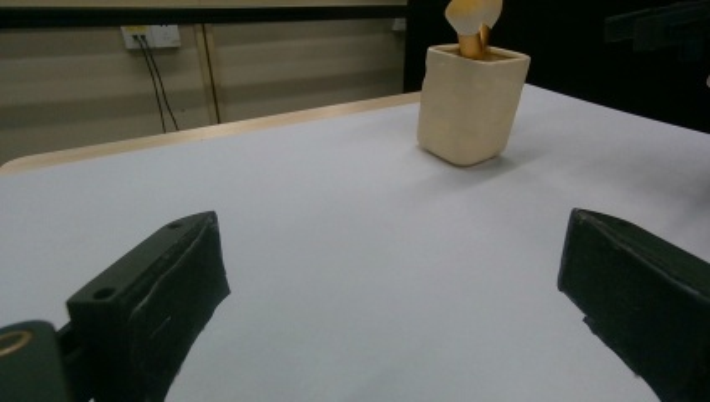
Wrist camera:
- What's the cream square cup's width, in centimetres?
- ~9.4 centimetres
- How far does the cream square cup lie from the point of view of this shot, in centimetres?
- ~34.2 centimetres
